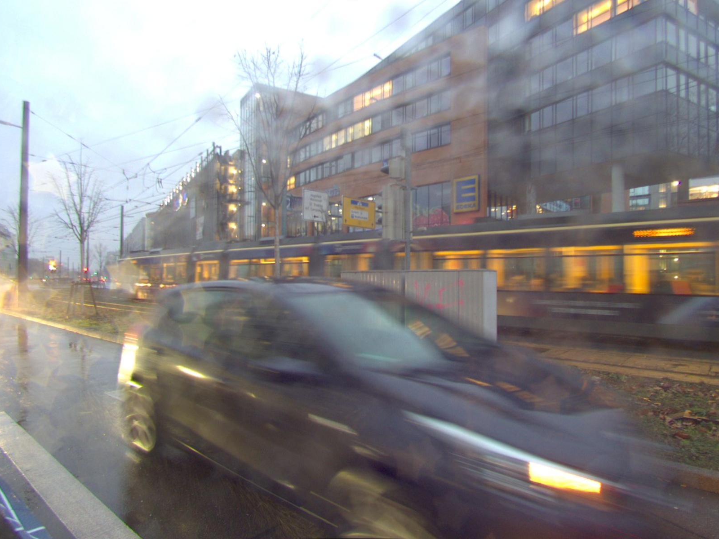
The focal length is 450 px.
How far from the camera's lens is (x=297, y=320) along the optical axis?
406cm

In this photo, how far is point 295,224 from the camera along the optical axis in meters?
61.8

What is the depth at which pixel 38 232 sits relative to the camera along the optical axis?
966 inches

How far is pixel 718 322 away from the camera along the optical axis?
9845 millimetres

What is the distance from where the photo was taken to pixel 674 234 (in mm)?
10414

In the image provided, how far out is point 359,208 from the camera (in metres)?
33.9

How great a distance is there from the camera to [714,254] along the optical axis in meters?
9.92

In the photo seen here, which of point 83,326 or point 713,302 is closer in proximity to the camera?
point 713,302

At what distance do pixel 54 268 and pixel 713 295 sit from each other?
7797cm

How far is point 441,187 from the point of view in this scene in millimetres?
41799

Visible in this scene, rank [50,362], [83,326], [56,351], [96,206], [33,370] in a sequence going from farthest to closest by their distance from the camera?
[96,206] > [83,326] > [56,351] > [50,362] > [33,370]

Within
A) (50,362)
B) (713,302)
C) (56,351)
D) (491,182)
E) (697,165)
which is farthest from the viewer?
(491,182)

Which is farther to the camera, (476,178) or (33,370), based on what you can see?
(476,178)

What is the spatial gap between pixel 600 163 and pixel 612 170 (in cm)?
283

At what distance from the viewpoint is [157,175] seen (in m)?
21.2

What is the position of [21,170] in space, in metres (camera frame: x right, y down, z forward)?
(-16.11, -4.60, 21.18)

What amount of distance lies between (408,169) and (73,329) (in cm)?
988

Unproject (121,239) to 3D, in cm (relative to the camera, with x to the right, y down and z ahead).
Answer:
(-2748, -336, 5139)

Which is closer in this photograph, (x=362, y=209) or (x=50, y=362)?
(x=50, y=362)

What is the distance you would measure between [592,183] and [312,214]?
26071mm

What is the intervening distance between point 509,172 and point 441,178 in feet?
19.5

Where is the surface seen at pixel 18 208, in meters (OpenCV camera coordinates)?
(-18.45, -3.21, 24.01)

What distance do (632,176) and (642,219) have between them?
3168 centimetres
